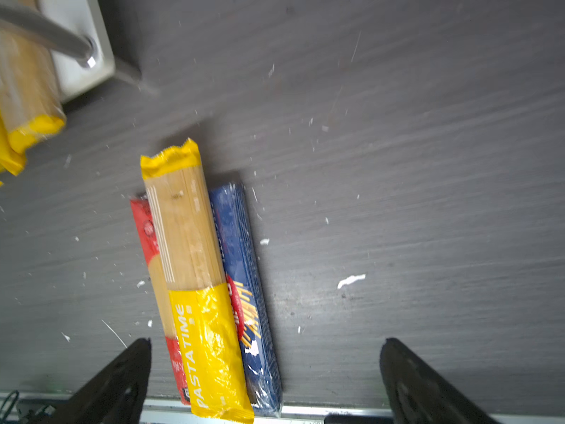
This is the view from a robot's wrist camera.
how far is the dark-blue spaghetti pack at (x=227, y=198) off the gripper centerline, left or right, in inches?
2.2 in to the left

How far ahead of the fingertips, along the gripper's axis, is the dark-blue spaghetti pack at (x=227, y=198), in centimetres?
19.8 cm

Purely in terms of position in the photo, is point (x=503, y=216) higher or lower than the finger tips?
higher

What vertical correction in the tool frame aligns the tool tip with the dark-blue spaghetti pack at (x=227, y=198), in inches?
0.9 in down

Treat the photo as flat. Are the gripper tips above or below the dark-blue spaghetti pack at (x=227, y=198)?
below

